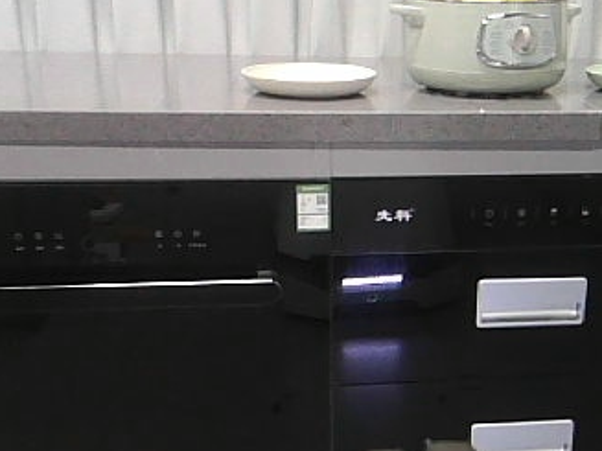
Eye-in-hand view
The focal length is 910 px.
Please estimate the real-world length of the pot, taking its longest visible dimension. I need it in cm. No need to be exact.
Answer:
24 cm
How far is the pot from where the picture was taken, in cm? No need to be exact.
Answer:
128 cm
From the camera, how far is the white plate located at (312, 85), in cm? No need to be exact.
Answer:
126 cm
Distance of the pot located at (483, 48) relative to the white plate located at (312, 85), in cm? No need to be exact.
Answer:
24 cm
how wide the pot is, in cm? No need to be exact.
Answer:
13 cm
